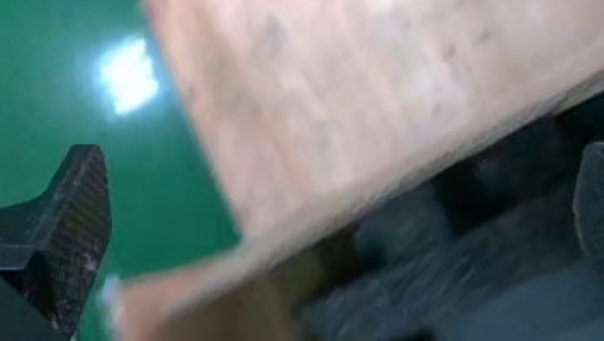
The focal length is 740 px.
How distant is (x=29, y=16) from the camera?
0.491m

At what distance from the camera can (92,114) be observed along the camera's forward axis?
19.01 inches

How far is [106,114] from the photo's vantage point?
48.0 cm

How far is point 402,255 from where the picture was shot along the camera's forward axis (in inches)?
13.25

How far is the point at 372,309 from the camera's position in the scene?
13.43 inches
